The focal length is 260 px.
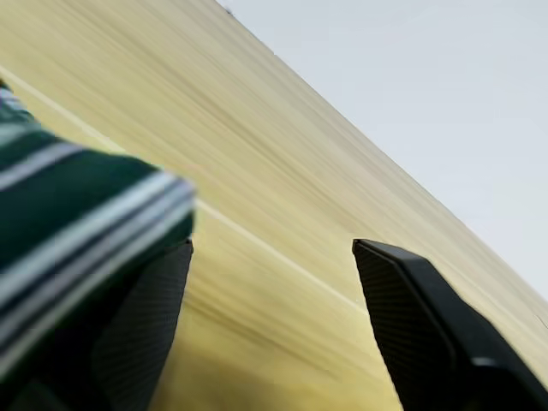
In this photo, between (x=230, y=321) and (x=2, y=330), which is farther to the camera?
(x=230, y=321)

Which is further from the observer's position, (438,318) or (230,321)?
(230,321)

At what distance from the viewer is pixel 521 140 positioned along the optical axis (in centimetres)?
51.5

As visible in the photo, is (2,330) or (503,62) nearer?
(2,330)

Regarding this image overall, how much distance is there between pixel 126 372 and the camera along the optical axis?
59 mm

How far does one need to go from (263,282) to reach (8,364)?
0.317ft

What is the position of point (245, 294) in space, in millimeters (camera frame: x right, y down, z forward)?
(-14, 36, 126)

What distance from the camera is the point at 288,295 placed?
0.465 ft

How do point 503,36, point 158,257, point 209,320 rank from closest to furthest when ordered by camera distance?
point 158,257, point 209,320, point 503,36

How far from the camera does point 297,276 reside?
0.512ft

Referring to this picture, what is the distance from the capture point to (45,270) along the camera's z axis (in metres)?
0.075

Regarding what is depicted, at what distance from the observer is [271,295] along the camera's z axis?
5.29 inches

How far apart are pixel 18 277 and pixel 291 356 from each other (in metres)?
0.103

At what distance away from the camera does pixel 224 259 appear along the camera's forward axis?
130 millimetres

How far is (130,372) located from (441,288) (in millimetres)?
76

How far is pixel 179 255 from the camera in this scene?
90mm

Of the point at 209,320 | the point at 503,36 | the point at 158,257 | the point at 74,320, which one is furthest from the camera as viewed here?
the point at 503,36

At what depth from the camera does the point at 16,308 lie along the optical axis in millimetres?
65

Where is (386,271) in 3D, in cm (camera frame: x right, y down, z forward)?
(3.2, 1.5, 7.5)

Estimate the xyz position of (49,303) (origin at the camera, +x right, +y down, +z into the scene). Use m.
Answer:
(-0.061, 0.022, 0.070)

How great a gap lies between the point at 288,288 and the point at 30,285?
108 mm

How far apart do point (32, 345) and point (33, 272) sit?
0.83 inches

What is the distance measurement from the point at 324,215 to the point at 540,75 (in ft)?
1.803
